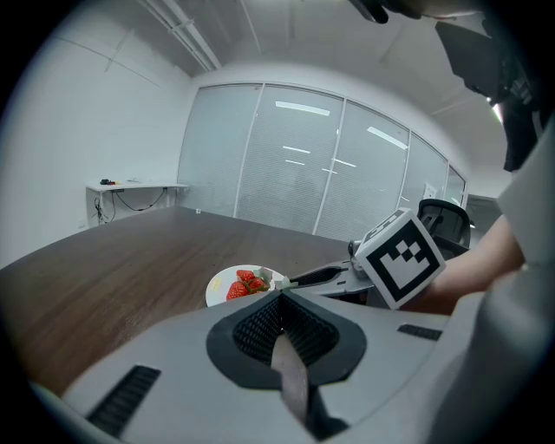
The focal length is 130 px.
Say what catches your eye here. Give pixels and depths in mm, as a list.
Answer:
- plate [219, 284]: 198 mm

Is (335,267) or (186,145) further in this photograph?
(186,145)

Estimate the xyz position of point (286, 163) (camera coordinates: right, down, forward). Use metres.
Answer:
(0.084, -0.709, 1.469)

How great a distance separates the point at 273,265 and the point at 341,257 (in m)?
0.286

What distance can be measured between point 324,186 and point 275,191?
1.968 feet

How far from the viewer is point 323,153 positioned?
54.99 inches

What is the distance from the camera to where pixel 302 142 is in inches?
54.79

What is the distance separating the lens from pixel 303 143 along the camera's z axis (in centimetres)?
139.4

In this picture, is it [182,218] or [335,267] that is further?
[182,218]

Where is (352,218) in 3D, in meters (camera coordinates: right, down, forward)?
(0.932, -0.053, 1.547)

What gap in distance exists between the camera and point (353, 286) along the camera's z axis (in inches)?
4.65

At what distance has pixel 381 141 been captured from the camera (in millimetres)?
1264

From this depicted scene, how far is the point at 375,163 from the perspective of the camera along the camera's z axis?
134.6cm

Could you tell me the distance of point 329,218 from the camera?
1.576 meters

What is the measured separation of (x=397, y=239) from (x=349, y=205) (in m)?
1.635

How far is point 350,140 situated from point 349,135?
0.058 meters

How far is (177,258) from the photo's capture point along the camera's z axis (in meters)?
0.245

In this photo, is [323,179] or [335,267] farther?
[323,179]
